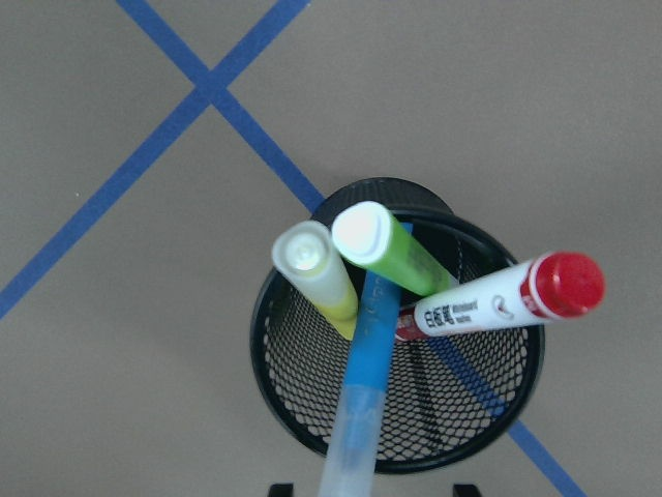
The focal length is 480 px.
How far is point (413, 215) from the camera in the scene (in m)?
0.138

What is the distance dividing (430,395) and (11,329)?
0.226m

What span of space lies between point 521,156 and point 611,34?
0.202 ft

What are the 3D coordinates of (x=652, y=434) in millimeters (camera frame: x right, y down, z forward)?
(170, 99, 251)

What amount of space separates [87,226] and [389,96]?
163 mm

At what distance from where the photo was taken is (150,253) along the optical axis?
0.244 metres

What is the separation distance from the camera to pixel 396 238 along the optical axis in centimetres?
12.1

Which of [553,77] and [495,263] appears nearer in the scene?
[495,263]

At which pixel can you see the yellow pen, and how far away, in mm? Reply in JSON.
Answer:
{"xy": [316, 272], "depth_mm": 120}

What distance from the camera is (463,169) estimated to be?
222mm

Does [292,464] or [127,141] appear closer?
[127,141]

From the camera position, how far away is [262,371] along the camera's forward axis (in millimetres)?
155

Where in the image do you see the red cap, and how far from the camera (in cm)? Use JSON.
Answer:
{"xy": [571, 285], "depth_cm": 10.1}

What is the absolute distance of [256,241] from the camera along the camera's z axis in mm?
239

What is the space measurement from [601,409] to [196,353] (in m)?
0.217

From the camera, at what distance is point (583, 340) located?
240 millimetres

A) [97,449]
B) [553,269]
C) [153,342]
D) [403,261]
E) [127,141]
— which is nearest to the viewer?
[553,269]

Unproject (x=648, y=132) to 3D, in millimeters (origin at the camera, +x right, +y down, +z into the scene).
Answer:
(142, -51, 213)

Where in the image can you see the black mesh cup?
[300, 414]

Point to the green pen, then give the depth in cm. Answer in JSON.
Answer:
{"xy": [394, 249], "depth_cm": 12.2}

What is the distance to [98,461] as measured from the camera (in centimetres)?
28.1

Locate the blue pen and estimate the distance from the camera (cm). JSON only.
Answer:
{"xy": [363, 392], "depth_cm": 13.8}
